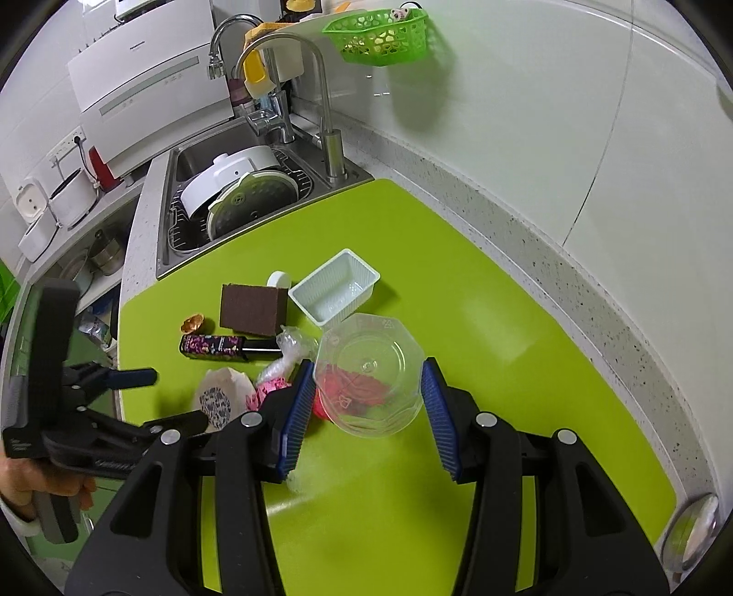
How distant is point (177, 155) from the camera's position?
71.9cm

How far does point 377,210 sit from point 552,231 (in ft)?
0.803

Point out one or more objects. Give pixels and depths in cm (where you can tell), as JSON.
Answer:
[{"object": "green basket", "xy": [378, 37]}, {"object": "clear plastic cup", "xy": [370, 373]}, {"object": "sink", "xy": [205, 159], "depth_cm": 81.4}, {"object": "green mat", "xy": [457, 283], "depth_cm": 31.6}]

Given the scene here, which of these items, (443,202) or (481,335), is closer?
(481,335)

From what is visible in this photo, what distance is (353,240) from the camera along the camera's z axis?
14.38 inches

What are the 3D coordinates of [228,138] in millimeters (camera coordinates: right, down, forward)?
(-504, -577, 822)

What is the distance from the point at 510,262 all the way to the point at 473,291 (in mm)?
79

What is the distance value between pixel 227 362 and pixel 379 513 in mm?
211

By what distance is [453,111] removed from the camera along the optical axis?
0.298 metres

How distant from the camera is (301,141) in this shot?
23.81 inches

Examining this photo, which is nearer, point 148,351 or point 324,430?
point 324,430

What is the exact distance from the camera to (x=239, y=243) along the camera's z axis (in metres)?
0.380

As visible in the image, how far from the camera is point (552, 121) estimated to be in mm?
192

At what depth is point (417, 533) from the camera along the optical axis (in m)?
0.168

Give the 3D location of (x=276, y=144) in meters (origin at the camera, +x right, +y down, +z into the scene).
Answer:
(-0.231, -0.389, 0.620)

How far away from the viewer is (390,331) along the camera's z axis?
0.372 ft

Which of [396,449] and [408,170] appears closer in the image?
[396,449]

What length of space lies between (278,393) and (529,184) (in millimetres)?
318
